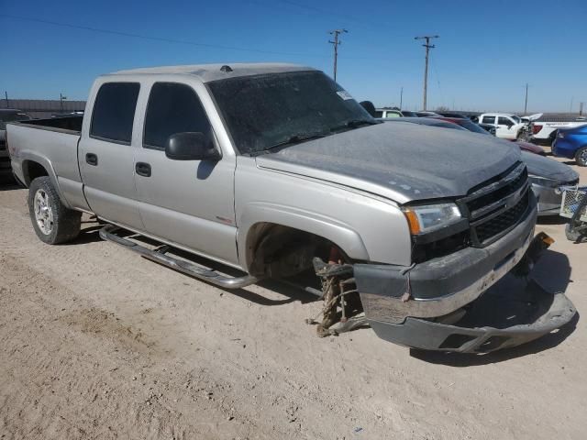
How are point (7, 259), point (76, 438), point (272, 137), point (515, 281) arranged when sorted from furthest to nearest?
point (7, 259), point (515, 281), point (272, 137), point (76, 438)

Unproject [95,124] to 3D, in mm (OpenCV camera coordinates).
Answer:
(-1936, -939, 4789)

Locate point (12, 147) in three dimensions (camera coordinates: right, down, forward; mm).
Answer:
(-3534, -917, 6145)

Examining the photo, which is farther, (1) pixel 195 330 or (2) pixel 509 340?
(1) pixel 195 330

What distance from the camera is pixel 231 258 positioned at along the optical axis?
371 cm

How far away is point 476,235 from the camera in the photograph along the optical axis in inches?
115

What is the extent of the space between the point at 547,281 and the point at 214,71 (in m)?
3.59

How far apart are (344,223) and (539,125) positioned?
1968 centimetres

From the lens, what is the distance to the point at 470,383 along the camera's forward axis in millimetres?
2975

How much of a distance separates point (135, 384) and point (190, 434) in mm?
633

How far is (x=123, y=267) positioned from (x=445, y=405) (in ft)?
11.6

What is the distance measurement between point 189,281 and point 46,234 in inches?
92.4

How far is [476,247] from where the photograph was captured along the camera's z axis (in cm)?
291

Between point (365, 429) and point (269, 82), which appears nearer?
point (365, 429)

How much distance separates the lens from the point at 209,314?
3971mm

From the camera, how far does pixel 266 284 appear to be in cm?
456

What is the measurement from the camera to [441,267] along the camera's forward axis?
2699 mm

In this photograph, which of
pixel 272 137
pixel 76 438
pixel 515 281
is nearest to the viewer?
pixel 76 438

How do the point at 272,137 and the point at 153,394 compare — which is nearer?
the point at 153,394

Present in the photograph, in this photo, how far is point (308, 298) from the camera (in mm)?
4277

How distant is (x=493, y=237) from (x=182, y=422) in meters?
2.15

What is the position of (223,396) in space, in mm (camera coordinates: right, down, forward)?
(-419, 1053, 2916)

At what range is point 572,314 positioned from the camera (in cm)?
334
